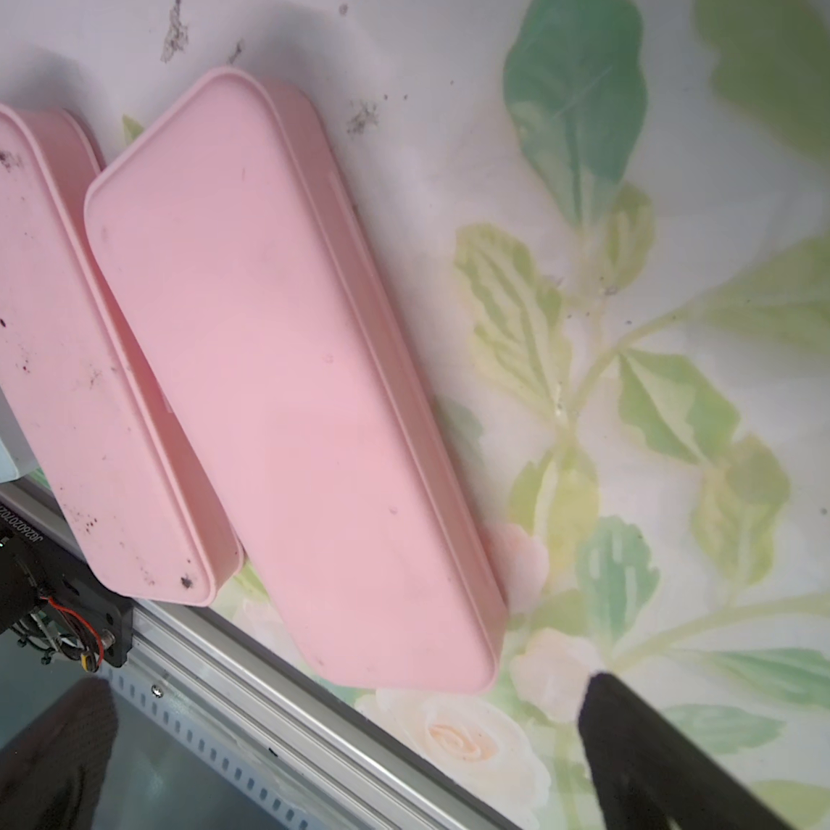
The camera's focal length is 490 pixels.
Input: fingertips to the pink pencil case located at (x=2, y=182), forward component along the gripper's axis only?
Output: 12.9 cm
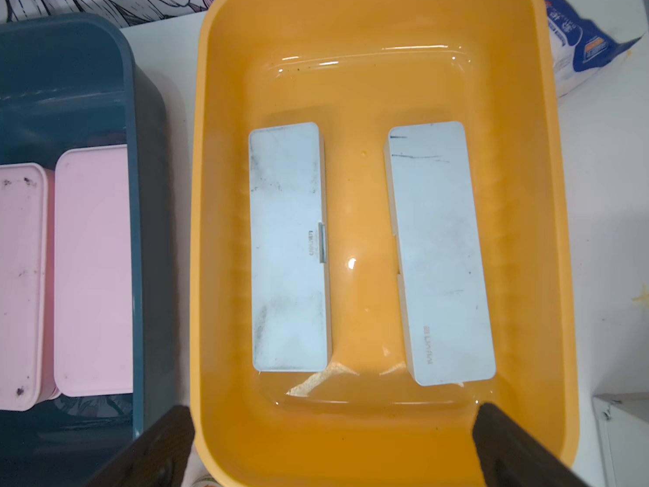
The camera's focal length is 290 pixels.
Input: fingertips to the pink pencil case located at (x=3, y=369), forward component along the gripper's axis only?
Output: 12.3 cm
